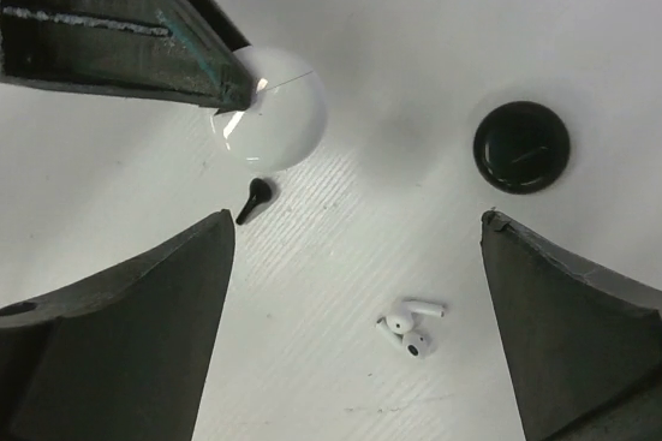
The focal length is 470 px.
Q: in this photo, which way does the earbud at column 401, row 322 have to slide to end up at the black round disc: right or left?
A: right
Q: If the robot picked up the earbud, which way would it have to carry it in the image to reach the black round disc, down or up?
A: up
